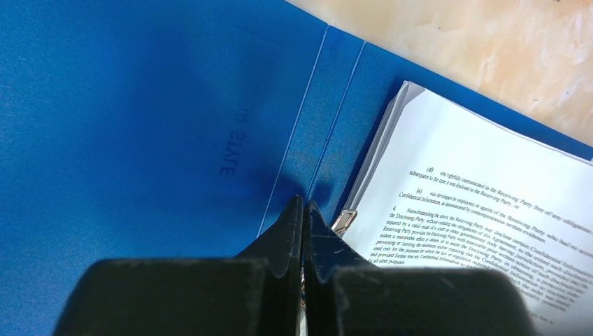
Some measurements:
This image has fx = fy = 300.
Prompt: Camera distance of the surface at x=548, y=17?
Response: It's 16.8 cm away.

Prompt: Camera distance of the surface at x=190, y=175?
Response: It's 12.8 cm away.

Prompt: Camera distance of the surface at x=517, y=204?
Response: It's 20.0 cm away.

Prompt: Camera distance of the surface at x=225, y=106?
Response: It's 12.3 cm away.

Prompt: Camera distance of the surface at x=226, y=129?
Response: It's 12.7 cm away.

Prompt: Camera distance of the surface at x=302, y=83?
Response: It's 13.1 cm away.

